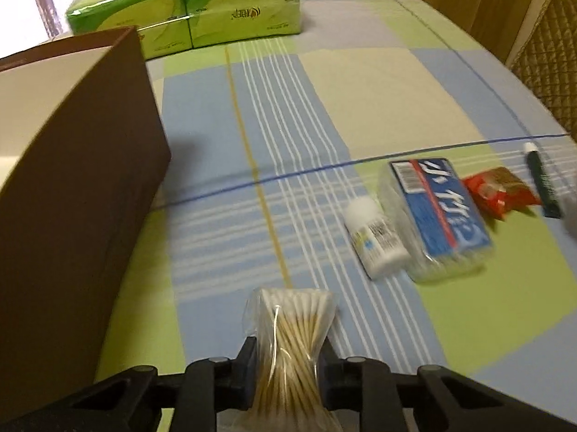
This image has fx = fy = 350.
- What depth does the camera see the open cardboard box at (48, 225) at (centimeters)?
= 12.2
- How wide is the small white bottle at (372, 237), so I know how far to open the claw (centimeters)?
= 2.6
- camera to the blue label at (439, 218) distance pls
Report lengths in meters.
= 0.195
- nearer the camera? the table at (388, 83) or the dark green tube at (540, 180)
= dark green tube
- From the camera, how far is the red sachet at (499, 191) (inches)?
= 8.4
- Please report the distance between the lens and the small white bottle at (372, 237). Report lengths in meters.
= 0.194
